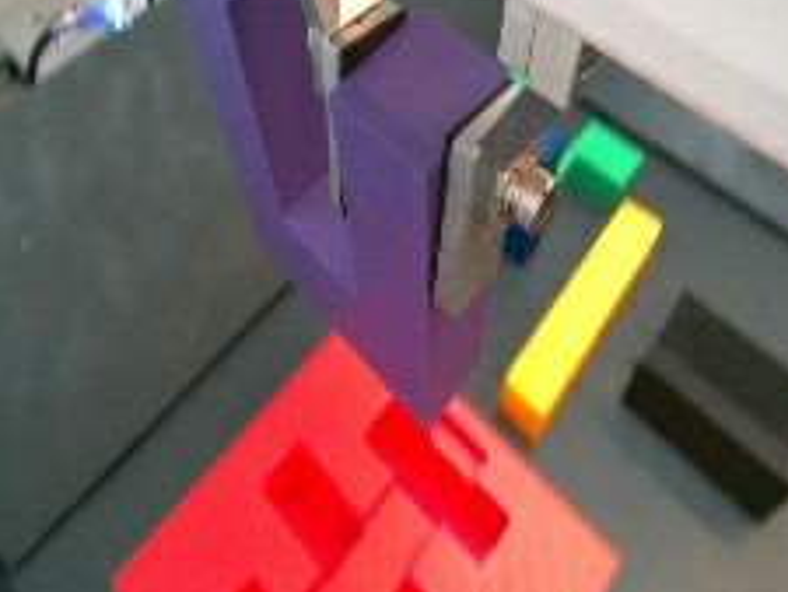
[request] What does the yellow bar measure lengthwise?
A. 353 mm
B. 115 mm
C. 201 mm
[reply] C
